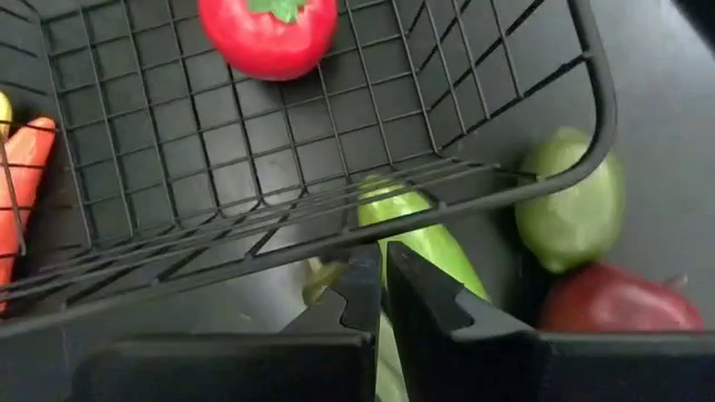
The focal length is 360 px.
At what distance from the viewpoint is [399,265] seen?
0.088 metres

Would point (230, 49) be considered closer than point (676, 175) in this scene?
Yes

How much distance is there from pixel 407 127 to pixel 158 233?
174 millimetres

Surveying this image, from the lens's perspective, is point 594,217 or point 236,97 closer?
point 594,217

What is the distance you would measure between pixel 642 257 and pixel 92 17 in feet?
1.273

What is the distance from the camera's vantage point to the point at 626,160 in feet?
0.740

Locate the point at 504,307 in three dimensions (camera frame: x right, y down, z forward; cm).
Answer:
(9.1, 6.7, 22.2)

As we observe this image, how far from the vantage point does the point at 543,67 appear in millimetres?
230

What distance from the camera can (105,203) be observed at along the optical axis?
0.773 feet

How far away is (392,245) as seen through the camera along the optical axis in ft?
0.332

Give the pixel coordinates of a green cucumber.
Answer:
(419, 241)

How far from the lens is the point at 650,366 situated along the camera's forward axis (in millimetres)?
35

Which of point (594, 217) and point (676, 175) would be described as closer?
point (594, 217)

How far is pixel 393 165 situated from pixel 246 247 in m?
0.107

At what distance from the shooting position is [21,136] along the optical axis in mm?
223

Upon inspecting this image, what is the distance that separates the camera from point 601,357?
0.114 ft

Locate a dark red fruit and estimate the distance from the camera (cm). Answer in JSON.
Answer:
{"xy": [609, 304], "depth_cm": 17.4}

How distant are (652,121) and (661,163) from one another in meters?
0.027

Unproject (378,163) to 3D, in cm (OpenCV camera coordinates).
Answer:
(1.4, -2.2, 23.0)
